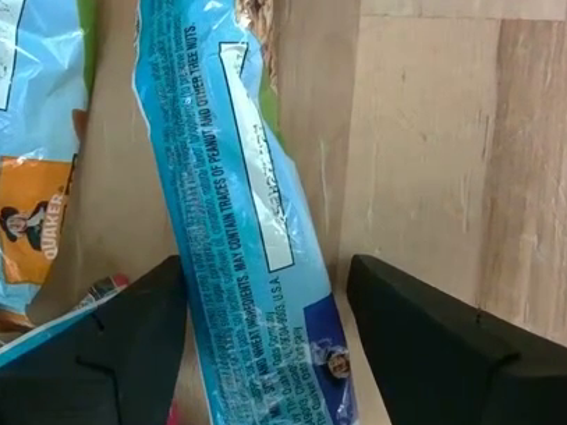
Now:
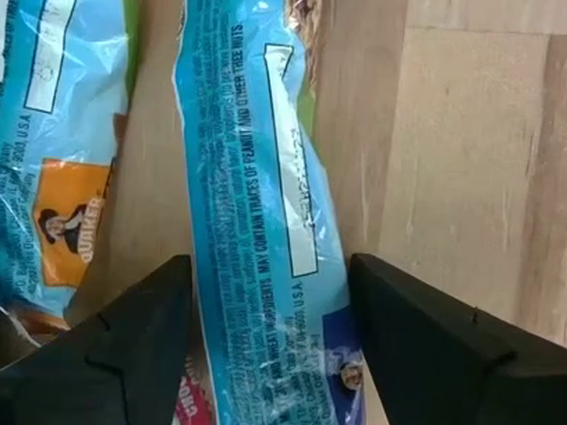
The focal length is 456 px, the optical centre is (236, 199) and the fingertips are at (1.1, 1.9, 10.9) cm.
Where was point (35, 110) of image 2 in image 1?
out of view
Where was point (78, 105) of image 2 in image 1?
[34, 101]
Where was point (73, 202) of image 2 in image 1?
[34, 199]
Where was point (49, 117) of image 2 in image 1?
[4, 115]
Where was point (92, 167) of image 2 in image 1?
[53, 164]
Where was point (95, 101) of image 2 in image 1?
[52, 97]
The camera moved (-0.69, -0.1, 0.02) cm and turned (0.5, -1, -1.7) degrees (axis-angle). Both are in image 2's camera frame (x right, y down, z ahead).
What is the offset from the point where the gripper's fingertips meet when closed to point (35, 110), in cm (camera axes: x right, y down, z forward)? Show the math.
In image 1: out of view, so can't triangulate
Depth by eye ~ 9.3 cm
Right of the camera = (x - centre x) * depth / focal length = (35 - 236) * 9.3 / 456 = -4.1 cm
Down from the camera = (y - centre y) * depth / focal length = (110 - 199) * 9.3 / 456 = -1.8 cm
From the fingertips = (right, down, depth) - fingertips = (-4.1, -1.8, 9.3) - (1.1, 1.9, 10.9) = (-5.2, -3.7, -1.6) cm
Between the fingers? no
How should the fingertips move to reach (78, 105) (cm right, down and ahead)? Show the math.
In image 1: (34, 101)
Lens distortion: small
Corrected for the turn = (34, 101) rotated by (-0.5, 1, 1.7) degrees = (47, 100)
Parallax in x = 47 - 78 = -31 px
Pixels from centre = 47 - 236 = -189 px
Depth = (focal length * move right - pixels from centre * move ahead) / parallax = (456 * (-0.69) - (-189) * 0.02) / (-31) = (-314.64 - (-3.78)) / (-31) = -310.86 / (-31) = 10.0 cm
Right of the camera = (x - centre x) * depth / focal length = (78 - 236) * 10.0 / 456 = -3.5 cm
Down from the camera = (y - centre y) * depth / focal length = (105 - 199) * 10.0 / 456 = -2.1 cm
From the fingertips = (right, down, depth) - fingertips = (-3.5, -2.1, 10.0) - (1.1, 1.9, 10.9) = (-4.6, -4.0, -0.9) cm
Between the fingers? no
